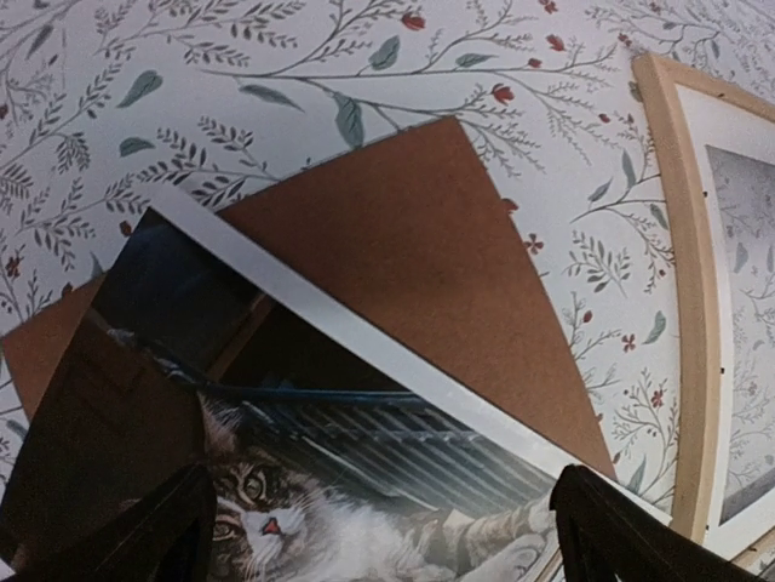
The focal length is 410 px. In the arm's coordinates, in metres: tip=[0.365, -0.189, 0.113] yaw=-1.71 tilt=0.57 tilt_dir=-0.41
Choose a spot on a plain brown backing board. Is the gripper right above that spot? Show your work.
Plain brown backing board: at (400, 227)
Going straight down, the gripper lands at: (350, 412)
Gap right in the image ≈ 0.026 m
Gap up in the image ≈ 0.095 m
Image right, in the arm's axes = (cos(yaw), sin(yaw)) = (cos(-1.71), sin(-1.71)) = (-0.139, -0.990)
Image up, in the arm's axes = (-sin(yaw), cos(yaw)) = (0.990, -0.139)
Move = gap right * image right + gap up * image up = 0.026 * (-0.139, -0.990) + 0.095 * (0.990, -0.139) = (0.090, -0.039) m
Target = tip + move = (0.365, -0.189) + (0.090, -0.039) = (0.455, -0.228) m
Distance to move = sqrt(0.090^2 + (-0.039)^2) = 0.098 m
Lined up (within 0.02 m)? 0.098 >= 0.02, so no
